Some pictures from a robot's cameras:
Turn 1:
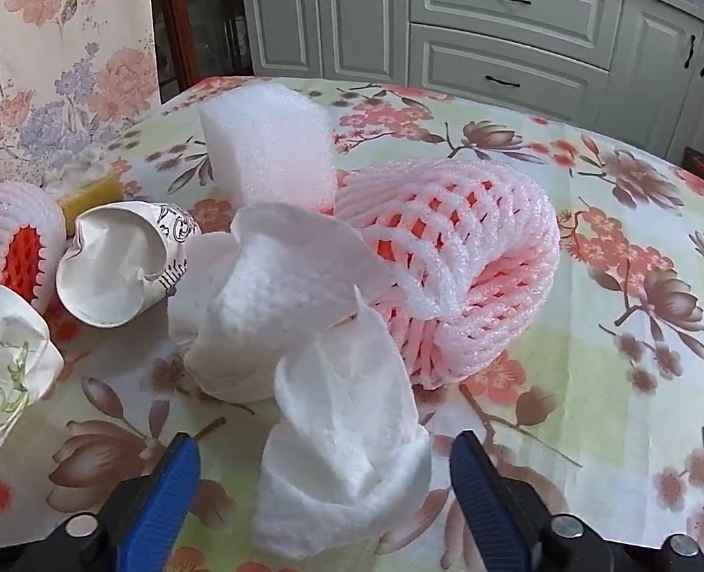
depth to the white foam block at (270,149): 19.6cm.
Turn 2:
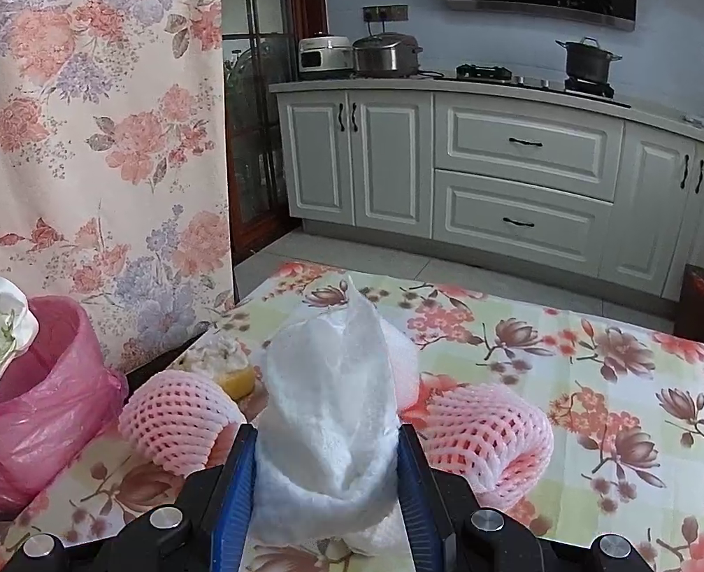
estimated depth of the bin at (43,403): 26.1cm.
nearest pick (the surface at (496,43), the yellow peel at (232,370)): The yellow peel at (232,370).
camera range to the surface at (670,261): 133.8cm.
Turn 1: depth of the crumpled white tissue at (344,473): 9.8cm.
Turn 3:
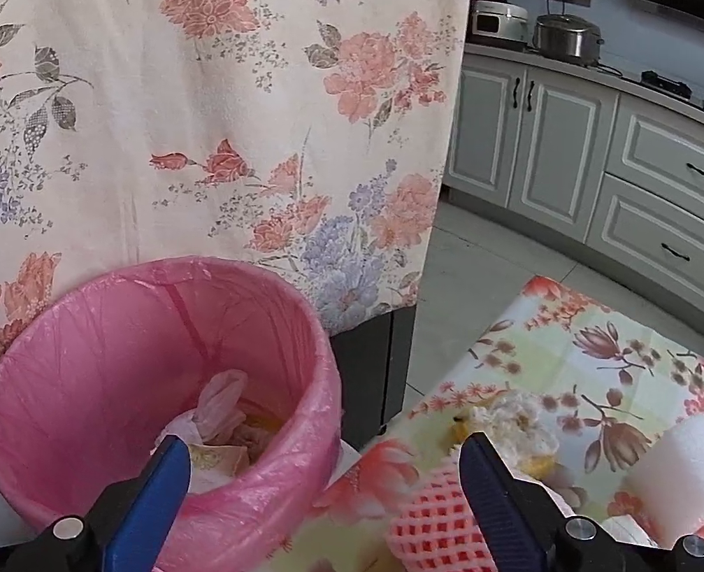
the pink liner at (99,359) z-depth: 32.3cm.
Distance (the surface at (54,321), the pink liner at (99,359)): 6.0cm.
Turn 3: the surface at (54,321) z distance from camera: 27.9cm.
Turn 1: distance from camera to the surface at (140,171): 28.8cm.
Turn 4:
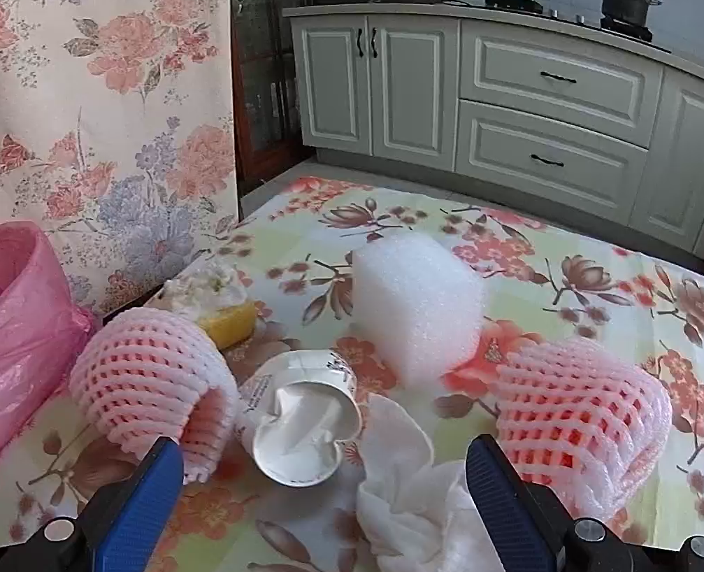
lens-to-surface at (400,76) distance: 157.7cm.
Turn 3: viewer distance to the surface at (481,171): 181.4cm.
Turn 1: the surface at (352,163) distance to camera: 27.4cm.
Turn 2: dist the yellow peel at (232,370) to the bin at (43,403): 16.6cm.
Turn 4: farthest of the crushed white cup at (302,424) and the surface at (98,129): The surface at (98,129).
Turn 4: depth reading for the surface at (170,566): 16.1cm.
